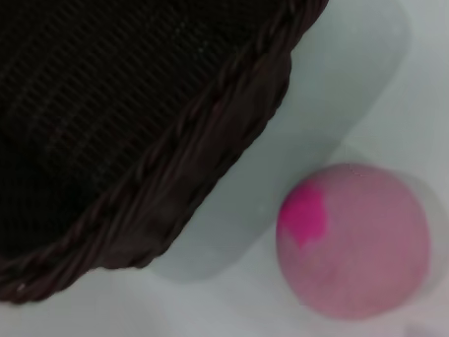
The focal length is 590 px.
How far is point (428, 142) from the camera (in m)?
0.390
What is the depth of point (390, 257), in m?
0.364
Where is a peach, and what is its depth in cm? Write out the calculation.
Location: (354, 237)
Edges: (276, 241), (430, 241)
Apparent span = 430 − 276 = 154 px
True span ≈ 9.6 cm
Distance = focal length × true span ÷ apparent span = 590 × 9.6 ÷ 154 = 36.8 cm
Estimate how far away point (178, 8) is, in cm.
44.7
